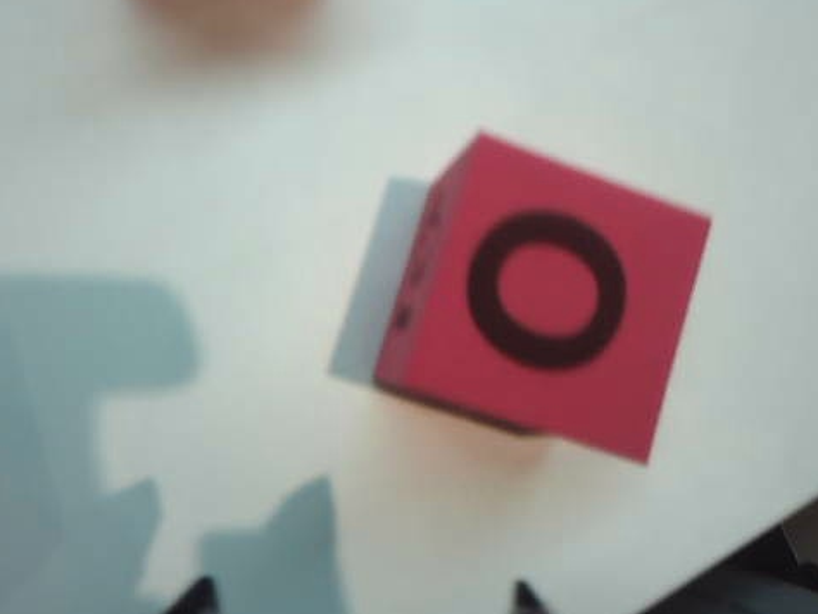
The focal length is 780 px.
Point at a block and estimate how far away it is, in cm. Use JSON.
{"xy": [541, 304], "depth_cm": 14.6}
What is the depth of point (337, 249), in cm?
19.0
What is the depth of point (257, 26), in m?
0.19
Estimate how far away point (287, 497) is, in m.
0.18
